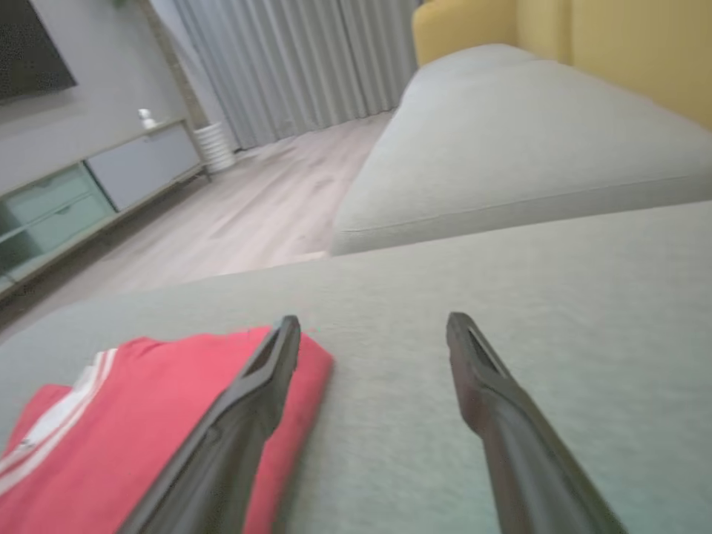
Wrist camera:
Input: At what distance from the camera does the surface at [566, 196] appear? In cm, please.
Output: 43.6 cm.
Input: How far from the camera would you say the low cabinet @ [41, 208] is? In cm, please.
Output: 181.9 cm.
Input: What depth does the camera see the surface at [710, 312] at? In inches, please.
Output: 6.9 in.
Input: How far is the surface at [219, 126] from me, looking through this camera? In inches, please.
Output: 126.4 in.
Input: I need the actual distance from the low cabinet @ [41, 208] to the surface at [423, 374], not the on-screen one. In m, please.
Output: 2.288 m.
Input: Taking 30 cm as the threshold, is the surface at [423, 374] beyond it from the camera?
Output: No.
